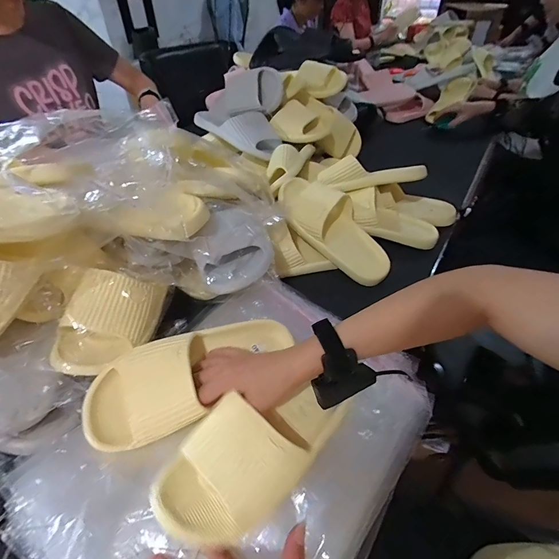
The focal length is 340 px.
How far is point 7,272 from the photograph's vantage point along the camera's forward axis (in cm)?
37.0

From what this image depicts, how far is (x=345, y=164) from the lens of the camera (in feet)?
2.273

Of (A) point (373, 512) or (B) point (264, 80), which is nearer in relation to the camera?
(A) point (373, 512)

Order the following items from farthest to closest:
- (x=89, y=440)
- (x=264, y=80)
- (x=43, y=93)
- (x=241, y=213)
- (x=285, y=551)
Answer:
1. (x=43, y=93)
2. (x=264, y=80)
3. (x=241, y=213)
4. (x=89, y=440)
5. (x=285, y=551)

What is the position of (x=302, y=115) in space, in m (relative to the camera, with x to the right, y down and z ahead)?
(0.058, -0.422, 0.870)

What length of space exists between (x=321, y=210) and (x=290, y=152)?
8.37 inches

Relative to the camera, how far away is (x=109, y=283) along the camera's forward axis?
429mm

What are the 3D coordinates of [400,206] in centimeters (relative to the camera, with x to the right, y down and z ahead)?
(26.6, -16.0, 74.4)

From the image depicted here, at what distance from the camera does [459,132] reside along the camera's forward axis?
3.627ft

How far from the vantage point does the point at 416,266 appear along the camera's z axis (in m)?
0.643

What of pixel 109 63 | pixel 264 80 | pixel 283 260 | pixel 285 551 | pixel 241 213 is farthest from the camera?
pixel 109 63

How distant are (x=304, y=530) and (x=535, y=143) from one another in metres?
1.968

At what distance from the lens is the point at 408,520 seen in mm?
607

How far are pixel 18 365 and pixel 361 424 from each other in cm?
40.0

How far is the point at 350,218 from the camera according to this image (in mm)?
644

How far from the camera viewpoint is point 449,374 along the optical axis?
77.5 centimetres

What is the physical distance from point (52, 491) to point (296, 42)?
1305mm

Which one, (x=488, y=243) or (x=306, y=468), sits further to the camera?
(x=488, y=243)

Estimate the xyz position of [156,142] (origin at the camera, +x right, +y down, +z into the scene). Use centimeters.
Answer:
(-18.6, -20.6, 50.9)

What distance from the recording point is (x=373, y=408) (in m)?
0.419

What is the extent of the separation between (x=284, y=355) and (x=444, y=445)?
71.5 centimetres

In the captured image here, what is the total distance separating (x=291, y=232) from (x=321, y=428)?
369 millimetres

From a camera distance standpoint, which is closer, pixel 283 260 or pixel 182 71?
pixel 283 260
